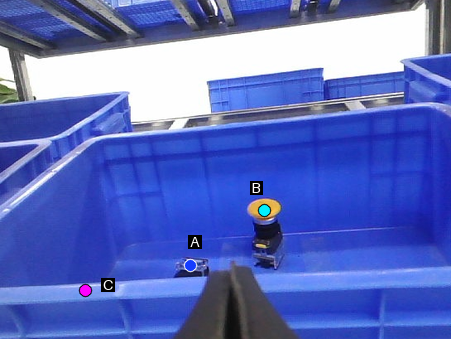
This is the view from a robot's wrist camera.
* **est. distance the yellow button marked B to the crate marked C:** 270 mm
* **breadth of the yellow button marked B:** 38 mm
